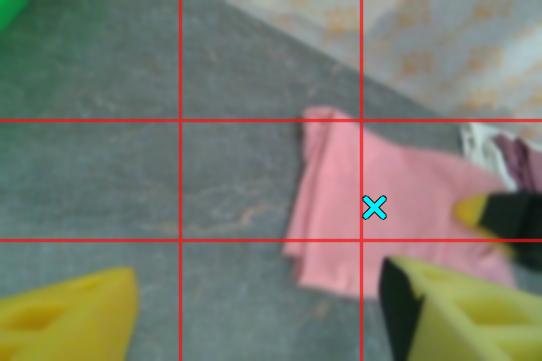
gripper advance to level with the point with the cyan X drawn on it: 25 cm.
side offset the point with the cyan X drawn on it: 13 cm to the right.
